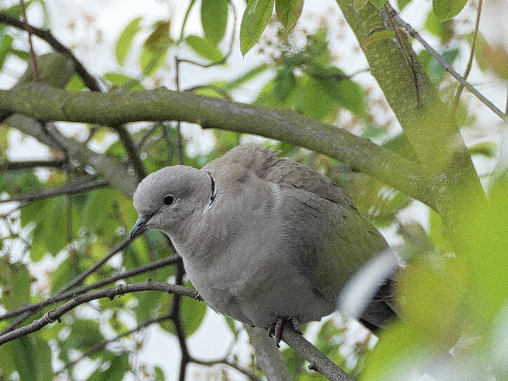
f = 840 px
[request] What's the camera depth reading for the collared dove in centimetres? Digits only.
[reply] 58.3
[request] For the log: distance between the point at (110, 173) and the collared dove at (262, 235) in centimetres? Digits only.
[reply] 19.4
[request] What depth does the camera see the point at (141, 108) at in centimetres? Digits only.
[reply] 59.8
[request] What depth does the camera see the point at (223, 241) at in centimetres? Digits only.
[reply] 58.6
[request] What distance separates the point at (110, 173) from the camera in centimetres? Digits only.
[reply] 72.0
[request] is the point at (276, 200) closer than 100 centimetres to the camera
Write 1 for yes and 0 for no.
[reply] 1
